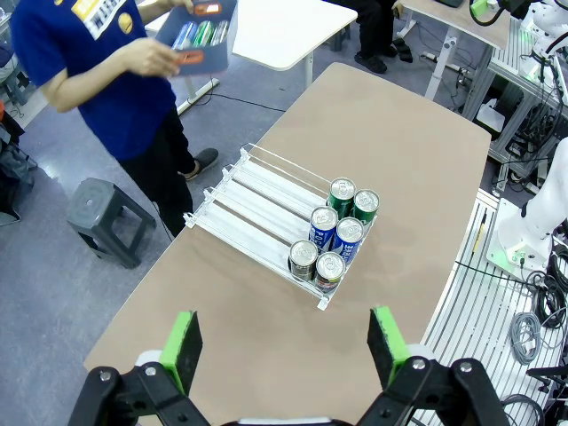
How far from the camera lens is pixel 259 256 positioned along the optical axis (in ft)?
2.29

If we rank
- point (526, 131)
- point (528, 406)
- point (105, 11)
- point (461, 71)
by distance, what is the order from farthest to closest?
point (461, 71), point (526, 131), point (528, 406), point (105, 11)

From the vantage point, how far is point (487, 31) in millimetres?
1217

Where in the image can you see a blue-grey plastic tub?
(215,56)

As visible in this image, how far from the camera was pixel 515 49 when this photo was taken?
54.50 inches

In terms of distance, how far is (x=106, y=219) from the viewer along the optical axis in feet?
4.41

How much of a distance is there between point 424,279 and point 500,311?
1.108 ft

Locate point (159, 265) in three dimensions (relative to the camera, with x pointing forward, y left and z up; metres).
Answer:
(0.698, 0.294, -0.116)

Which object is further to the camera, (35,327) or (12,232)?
(12,232)

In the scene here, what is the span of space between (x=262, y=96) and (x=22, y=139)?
227.8 cm

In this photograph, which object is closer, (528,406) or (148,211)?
(528,406)

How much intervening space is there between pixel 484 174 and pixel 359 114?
4.860 ft

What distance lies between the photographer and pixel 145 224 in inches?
65.97

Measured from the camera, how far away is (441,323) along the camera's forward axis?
741 mm

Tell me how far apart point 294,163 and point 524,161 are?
1.73 m

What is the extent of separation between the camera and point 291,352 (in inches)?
23.96

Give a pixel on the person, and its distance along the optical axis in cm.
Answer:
(98, 80), 58.5 cm

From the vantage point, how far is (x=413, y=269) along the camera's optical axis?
0.68m

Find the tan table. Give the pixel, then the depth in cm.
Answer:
(400,141), 85.0 cm

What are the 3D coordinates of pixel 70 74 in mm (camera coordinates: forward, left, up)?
(585, 512, 337)

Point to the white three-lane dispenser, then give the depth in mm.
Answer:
[257,201], 764 mm
